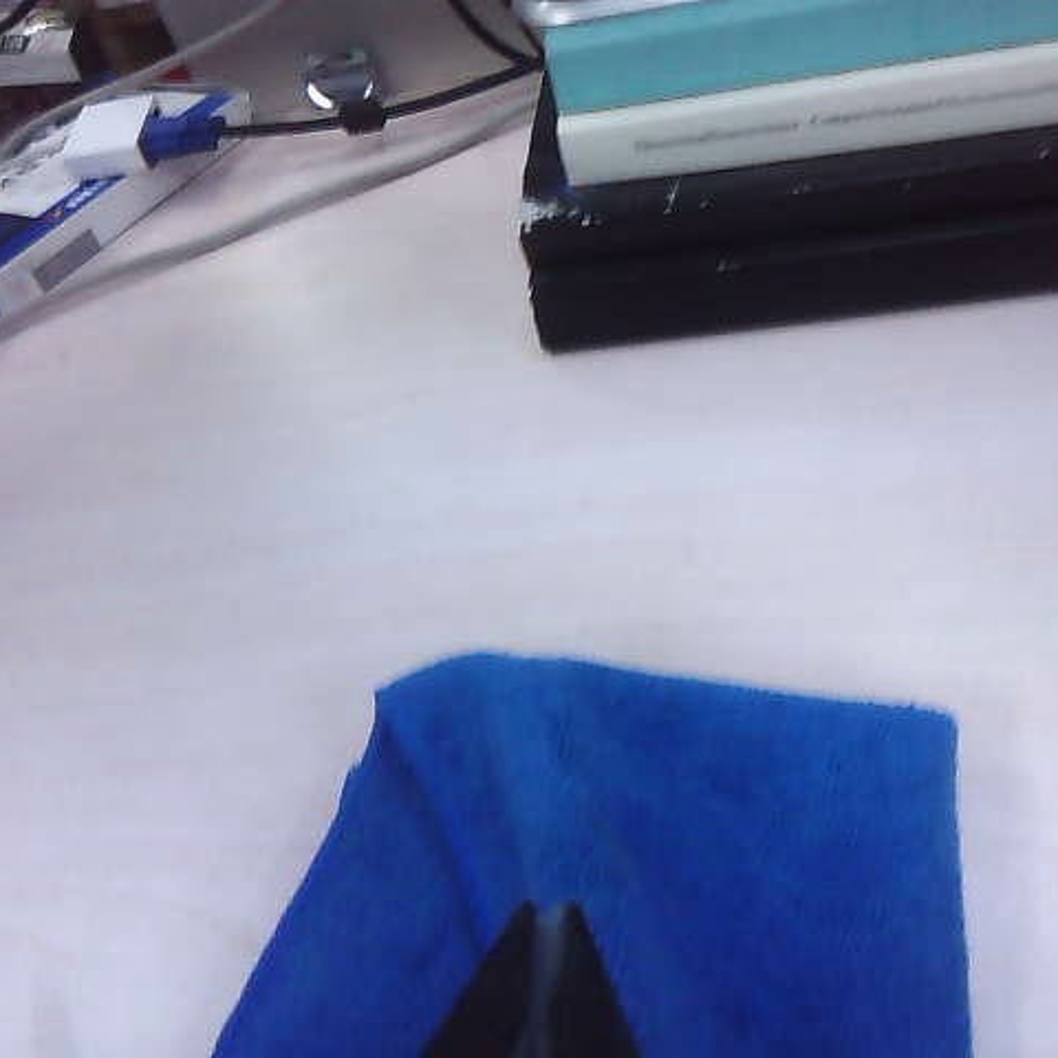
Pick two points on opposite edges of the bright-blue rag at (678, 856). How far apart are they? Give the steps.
Real size ≈ 14.9 cm
Endpoints: (316, 856), (957, 856)
Apparent size = 957 - 316 = 641 px
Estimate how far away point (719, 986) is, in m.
0.191
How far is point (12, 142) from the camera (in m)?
0.586
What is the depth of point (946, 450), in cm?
32.0
